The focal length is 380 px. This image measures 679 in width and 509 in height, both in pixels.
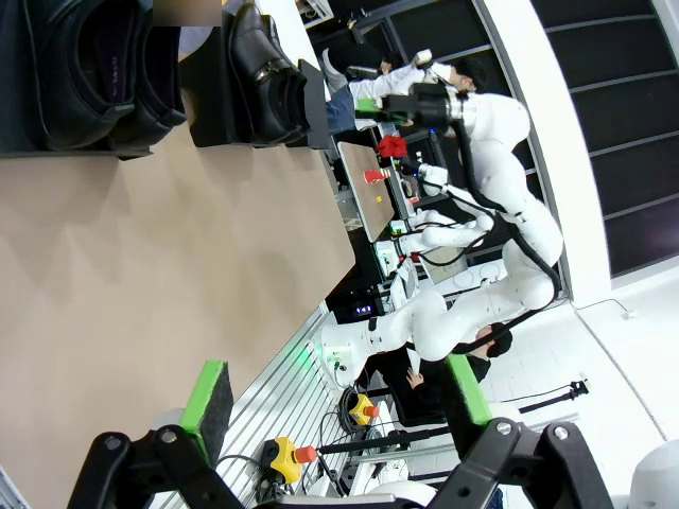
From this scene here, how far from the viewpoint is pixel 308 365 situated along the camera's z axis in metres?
1.063

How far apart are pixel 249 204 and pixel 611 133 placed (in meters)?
4.281

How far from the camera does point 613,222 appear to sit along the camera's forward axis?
3.572 metres

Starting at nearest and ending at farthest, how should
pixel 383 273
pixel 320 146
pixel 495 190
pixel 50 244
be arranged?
pixel 50 244 → pixel 495 190 → pixel 320 146 → pixel 383 273

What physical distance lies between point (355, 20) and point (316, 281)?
4298 millimetres

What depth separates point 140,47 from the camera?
275mm

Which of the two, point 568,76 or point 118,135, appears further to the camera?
point 568,76

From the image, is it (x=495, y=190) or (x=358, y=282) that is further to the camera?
(x=358, y=282)

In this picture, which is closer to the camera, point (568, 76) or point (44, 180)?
point (44, 180)

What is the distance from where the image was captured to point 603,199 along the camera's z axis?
3.554 metres

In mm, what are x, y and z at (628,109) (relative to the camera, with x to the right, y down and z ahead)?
(3198, -1664, 3156)

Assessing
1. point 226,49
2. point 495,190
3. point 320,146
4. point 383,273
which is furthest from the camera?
point 383,273

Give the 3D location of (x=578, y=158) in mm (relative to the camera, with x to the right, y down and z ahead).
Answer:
(2604, -1106, 3521)

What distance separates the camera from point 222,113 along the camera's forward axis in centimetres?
57.5

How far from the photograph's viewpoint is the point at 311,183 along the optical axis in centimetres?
108.5

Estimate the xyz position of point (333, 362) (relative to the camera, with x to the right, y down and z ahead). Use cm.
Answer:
(-1.6, 30.5, 112.9)

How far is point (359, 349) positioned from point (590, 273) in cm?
382.8

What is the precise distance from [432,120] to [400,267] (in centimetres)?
188.3

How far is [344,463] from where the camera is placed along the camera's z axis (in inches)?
40.05

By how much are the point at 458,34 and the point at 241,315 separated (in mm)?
4449

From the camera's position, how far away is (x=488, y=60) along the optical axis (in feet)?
12.343

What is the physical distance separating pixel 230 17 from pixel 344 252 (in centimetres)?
79.4

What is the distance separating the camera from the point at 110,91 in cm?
27.7
